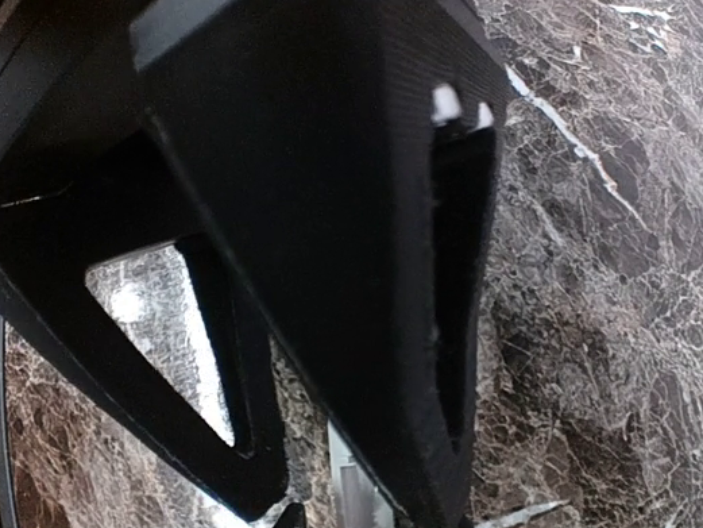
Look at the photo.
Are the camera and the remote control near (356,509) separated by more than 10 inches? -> No
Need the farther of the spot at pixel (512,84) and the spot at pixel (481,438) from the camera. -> spot at pixel (512,84)
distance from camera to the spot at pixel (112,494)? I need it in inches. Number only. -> 4.8
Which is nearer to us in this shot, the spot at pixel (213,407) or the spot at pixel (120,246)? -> spot at pixel (120,246)
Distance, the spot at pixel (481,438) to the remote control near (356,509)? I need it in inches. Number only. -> 1.7
